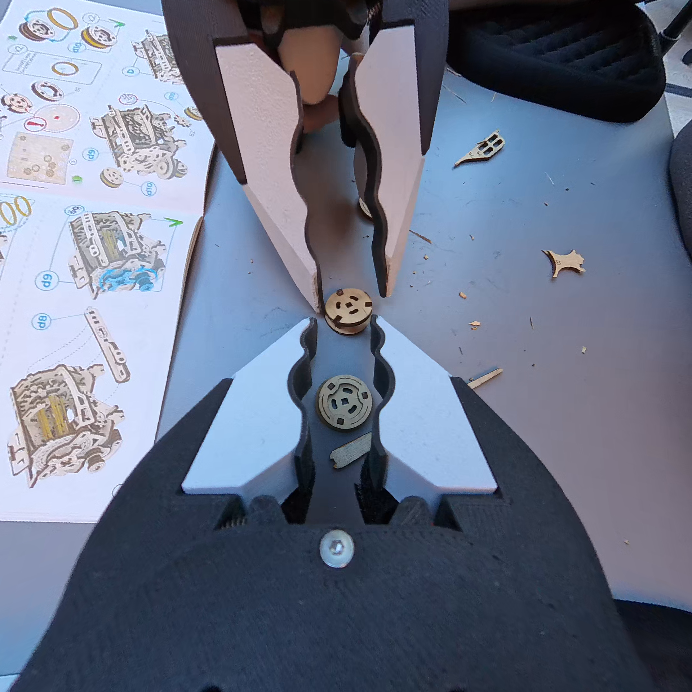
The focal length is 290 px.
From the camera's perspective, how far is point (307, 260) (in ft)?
0.431

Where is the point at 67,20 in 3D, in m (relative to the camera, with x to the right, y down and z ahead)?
(-0.179, -0.209, 0.186)

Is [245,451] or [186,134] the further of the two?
[186,134]

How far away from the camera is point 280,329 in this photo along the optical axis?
0.504 ft

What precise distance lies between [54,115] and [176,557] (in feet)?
0.796

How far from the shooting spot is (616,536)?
0.147 metres

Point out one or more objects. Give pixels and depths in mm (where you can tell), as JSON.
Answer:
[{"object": "thick light wooden disc", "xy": [348, 310], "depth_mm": 152}, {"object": "darker flat slotted disc", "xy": [344, 402], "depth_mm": 145}, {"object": "open instruction sheet", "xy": [93, 243], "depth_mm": 147}, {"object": "black cushion", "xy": [554, 56], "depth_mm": 211}, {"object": "short wooden strip", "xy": [350, 453], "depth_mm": 139}, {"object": "grey table", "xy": [524, 430]}]

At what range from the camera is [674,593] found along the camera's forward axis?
0.143 m

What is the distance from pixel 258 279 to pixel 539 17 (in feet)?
0.969

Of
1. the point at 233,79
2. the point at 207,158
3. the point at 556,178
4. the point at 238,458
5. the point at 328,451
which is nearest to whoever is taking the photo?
the point at 238,458

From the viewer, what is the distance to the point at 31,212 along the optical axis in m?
0.147

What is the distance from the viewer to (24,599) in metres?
0.112

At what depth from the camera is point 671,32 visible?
0.500 meters

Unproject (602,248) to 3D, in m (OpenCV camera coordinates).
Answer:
(0.173, -0.066, 0.195)

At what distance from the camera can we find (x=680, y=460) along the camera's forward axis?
6.38 inches

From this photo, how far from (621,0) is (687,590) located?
1.395 feet

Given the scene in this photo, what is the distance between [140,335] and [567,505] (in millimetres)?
171

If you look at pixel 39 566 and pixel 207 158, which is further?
pixel 207 158
